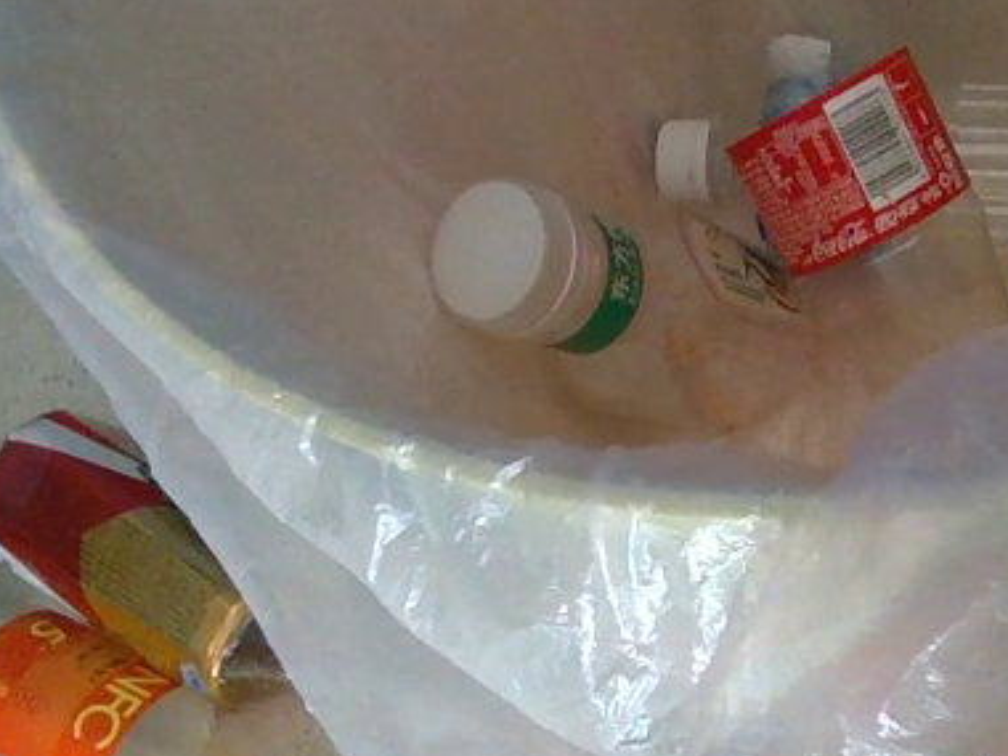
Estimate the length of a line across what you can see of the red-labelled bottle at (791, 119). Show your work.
Real span ≈ 9.3 cm
Edges: (690, 197), (894, 41)
Apparent span = √((894 − 690)² + (197 − 41)²) = 257 px
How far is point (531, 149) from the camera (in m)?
0.32
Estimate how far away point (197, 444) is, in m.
0.13
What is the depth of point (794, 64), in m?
0.30
